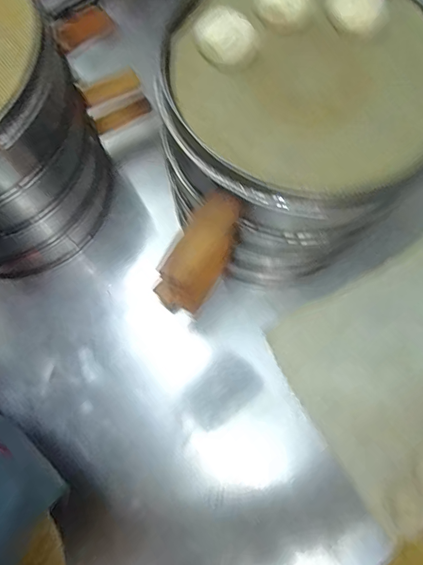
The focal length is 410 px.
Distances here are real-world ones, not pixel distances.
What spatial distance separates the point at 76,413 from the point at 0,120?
32.9 centimetres

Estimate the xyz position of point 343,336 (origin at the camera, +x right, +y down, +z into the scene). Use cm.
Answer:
(16.1, 6.4, 50.6)

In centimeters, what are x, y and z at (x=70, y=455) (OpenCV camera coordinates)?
(-15.8, 19.3, 48.2)

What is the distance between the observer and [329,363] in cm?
50.4

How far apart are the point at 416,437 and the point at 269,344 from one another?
18.9cm

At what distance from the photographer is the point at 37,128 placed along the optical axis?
32.7 centimetres

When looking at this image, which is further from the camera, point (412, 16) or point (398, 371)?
point (398, 371)

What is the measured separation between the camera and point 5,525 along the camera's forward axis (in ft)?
0.783

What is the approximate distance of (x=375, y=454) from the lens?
1.547 feet

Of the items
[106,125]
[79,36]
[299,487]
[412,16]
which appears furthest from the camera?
[106,125]

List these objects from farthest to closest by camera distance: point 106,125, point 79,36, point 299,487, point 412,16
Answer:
point 106,125 > point 299,487 > point 79,36 > point 412,16

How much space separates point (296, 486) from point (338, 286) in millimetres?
232

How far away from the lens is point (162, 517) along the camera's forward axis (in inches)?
19.32

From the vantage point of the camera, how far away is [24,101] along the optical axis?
0.999 ft

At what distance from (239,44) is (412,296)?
372mm

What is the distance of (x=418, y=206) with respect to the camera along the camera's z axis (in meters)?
0.527

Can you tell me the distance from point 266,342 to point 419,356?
18.4 centimetres

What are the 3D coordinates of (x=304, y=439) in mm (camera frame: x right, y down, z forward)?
(105, 175, 480)

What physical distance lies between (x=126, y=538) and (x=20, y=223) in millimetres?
365

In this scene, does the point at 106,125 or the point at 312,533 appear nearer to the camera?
the point at 312,533

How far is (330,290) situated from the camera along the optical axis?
0.508 meters

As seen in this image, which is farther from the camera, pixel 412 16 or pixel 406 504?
pixel 406 504

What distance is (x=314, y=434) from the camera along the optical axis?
18.81 inches
